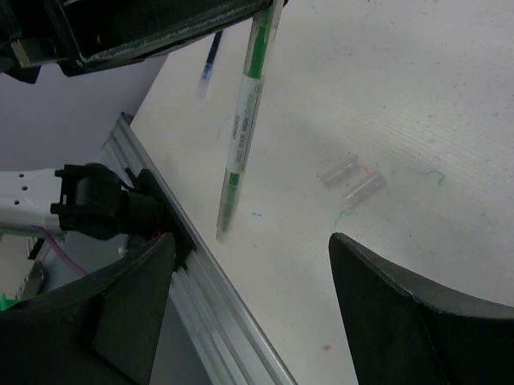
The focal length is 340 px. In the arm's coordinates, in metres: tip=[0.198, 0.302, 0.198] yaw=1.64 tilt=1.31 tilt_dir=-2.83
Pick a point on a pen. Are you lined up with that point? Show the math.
Pen: pixel (265, 21)
Going straight down, the gripper lands at: (398, 262)
Gap right in the image ≈ 0.040 m, after correcting for the viewing angle (in raw pixels, the point is left of the landing spot)
Gap up in the image ≈ 0.060 m
Image right, in the arm's axes = (cos(yaw), sin(yaw)) = (cos(1.64), sin(1.64)) = (-0.069, 0.998)
Image up, in the arm's axes = (-sin(yaw), cos(yaw)) = (-0.998, -0.069)
Move = gap right × image right + gap up × image up = 0.040 × (-0.069, 0.998) + 0.060 × (-0.998, -0.069) = (-0.063, 0.036) m
Goal = tip + move = (0.198, 0.302) + (-0.063, 0.036) = (0.135, 0.338) m
Distance to move = √((-0.063)² + 0.036²) = 0.073 m
Lined up (within 0.02 m)? 0.073 ≥ 0.02, so no
